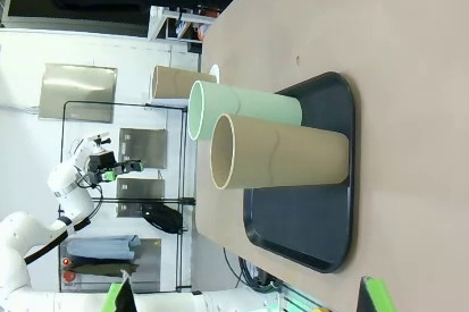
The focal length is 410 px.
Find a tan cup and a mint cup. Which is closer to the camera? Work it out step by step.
Tan cup: pixel (254, 152), depth ~ 43.2 cm
Mint cup: pixel (211, 99), depth ~ 54.6 cm
Depths: 43.2 < 54.6
Closer to the camera: tan cup
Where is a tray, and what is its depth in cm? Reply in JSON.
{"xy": [306, 224], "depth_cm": 59.3}
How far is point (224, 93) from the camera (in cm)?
55.8
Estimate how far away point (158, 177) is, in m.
4.297
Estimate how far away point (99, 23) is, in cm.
408.5
